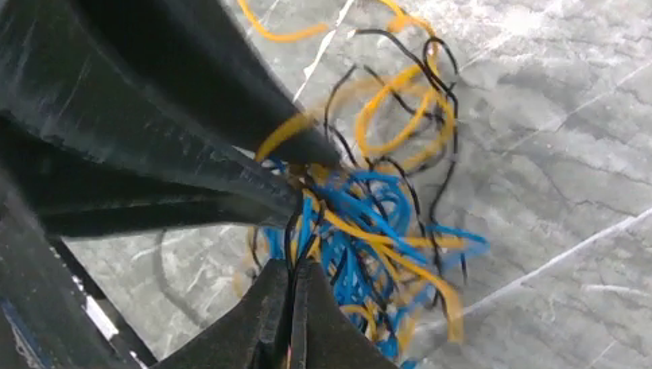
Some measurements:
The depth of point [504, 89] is 8.3 inches.
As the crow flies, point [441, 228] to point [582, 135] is 2.4 inches.
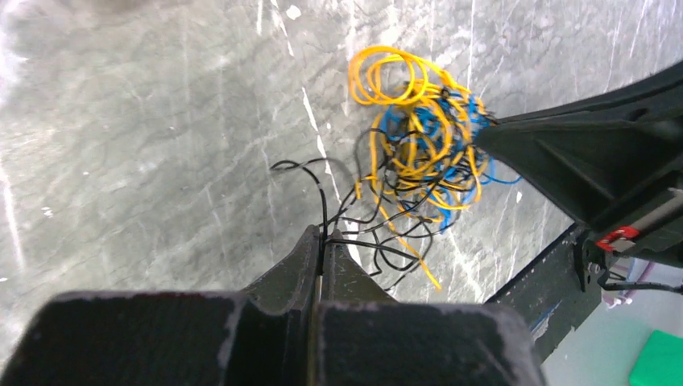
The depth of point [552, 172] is 7.8 inches.
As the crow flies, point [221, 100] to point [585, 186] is 7.8 inches.
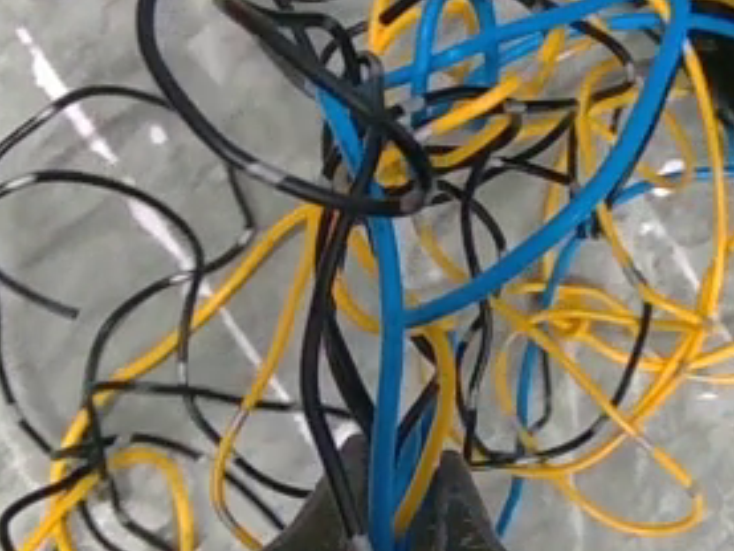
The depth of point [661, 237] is 8.7 inches.
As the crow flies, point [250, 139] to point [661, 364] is 3.7 inches.
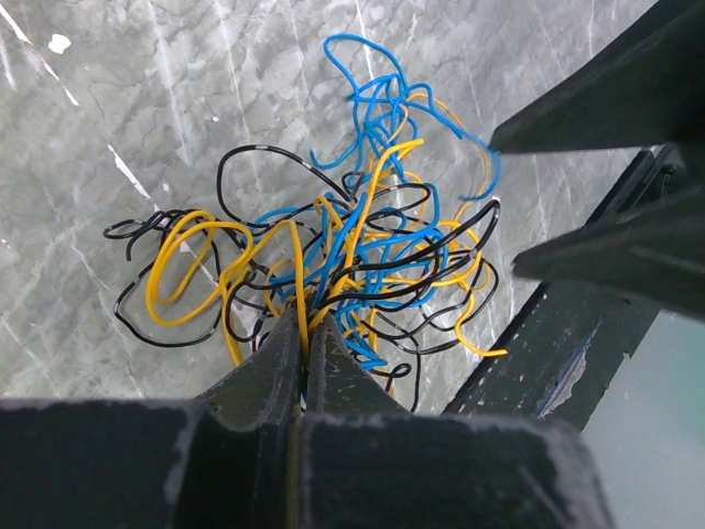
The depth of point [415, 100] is 10.4 inches.
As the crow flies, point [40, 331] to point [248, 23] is 5.9 inches.
